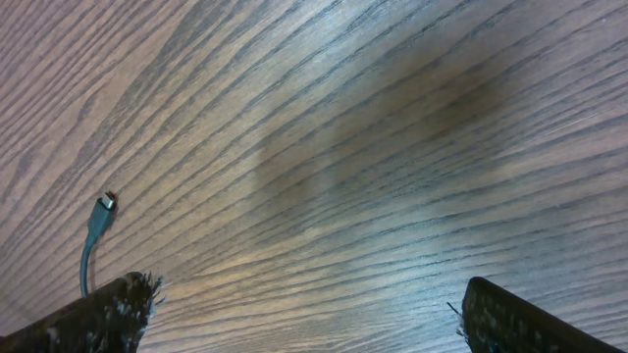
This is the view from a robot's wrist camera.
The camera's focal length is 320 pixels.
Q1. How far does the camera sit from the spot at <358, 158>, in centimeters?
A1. Around 14.6cm.

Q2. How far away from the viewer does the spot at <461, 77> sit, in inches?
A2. It's 4.8in away.

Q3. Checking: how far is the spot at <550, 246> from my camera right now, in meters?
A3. It's 0.137m away.

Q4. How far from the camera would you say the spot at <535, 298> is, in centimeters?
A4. The camera is 14.7cm from the spot at <535, 298>.

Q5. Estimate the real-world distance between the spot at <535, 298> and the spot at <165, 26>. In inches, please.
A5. roughly 8.4in

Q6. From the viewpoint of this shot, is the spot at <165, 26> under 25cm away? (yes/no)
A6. yes

